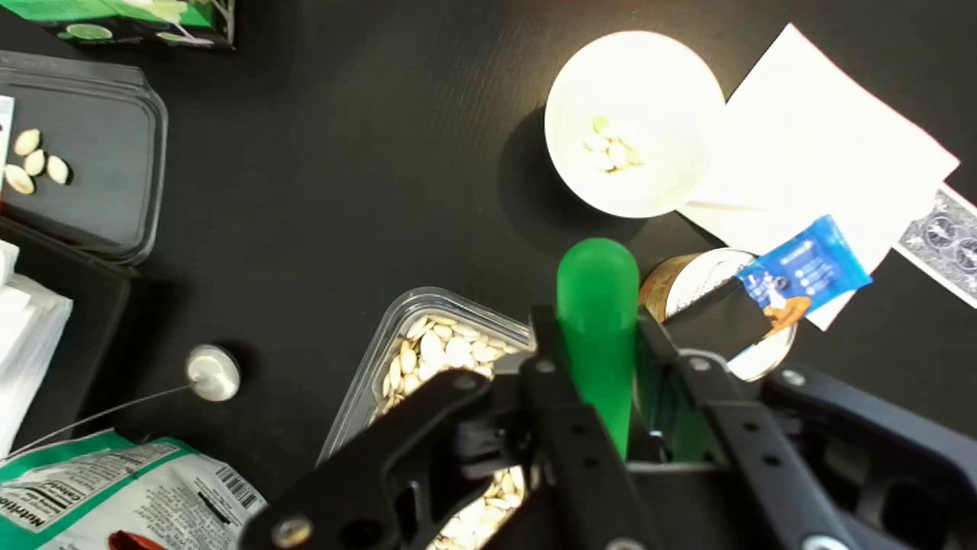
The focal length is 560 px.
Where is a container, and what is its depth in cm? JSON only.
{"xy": [93, 105], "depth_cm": 38.7}
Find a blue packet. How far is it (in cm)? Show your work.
Pixel: (809, 270)
Endpoints: (757, 302), (849, 247)
Span in the image = √((849 - 757)² + (302 - 247)²) = 107 px
Real span ≈ 6.4 cm
Depth = focal length × real span / span in the image = 560 × 6.4 / 107 = 33.5 cm
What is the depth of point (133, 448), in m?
0.350
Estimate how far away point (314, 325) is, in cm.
39.9
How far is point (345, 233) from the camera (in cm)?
40.0
